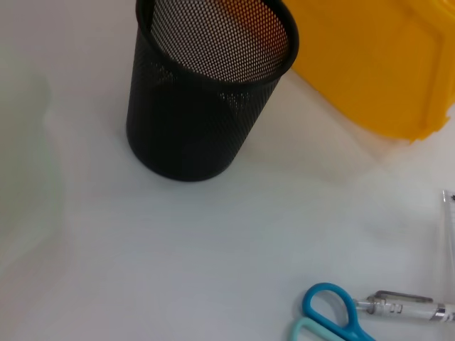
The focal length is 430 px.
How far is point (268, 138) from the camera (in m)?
0.320
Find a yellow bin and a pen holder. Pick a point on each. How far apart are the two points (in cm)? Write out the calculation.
Yellow bin: at (377, 64), depth ≈ 29.5 cm
Pen holder: at (206, 92), depth ≈ 20.4 cm
Difference in the image plane ≈ 11.7 cm
Depth difference = 29.5 - 20.4 = 9.1 cm
Straight-line distance = sqrt(difference in the image plane^2 + depth difference^2) = sqrt(11.7^2 + 9.1^2) = 14.8 cm
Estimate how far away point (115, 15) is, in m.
0.337
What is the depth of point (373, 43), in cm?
28.7
